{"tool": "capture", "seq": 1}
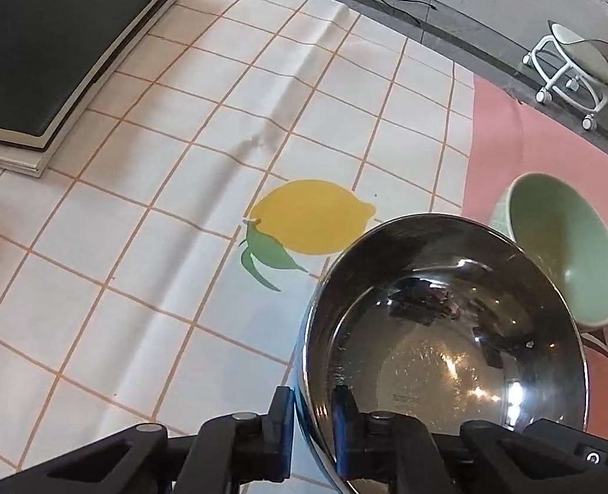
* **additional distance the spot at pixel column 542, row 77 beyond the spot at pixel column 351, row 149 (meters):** 0.812
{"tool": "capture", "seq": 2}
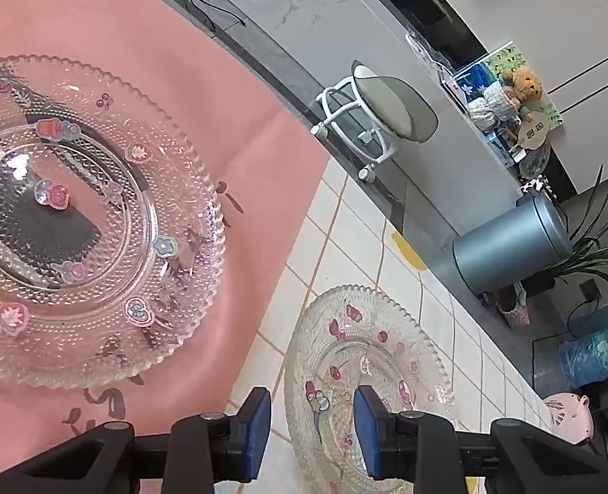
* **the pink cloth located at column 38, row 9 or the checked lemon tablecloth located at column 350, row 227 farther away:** checked lemon tablecloth
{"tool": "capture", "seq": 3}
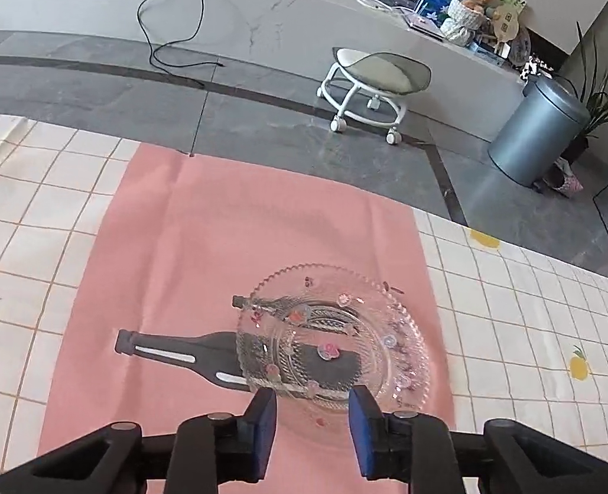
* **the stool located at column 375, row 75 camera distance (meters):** 1.177
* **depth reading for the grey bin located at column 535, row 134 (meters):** 1.405
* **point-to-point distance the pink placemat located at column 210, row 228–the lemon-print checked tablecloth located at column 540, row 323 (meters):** 0.348
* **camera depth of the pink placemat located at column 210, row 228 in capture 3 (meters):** 0.349
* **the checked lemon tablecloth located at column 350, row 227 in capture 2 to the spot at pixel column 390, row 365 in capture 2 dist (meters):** 0.098
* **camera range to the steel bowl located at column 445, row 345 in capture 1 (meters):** 0.181
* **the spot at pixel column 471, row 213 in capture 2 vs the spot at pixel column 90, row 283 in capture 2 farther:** spot at pixel column 471, row 213 in capture 2
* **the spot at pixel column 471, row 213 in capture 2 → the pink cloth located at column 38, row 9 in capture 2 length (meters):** 1.555
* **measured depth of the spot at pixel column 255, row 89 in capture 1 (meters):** 0.276
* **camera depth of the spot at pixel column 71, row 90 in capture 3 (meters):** 1.047
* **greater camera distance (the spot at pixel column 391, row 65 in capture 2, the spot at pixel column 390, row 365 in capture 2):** spot at pixel column 391, row 65 in capture 2
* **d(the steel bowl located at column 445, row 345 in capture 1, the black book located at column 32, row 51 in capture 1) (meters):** 0.293
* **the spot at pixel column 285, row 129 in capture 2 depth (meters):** 0.306
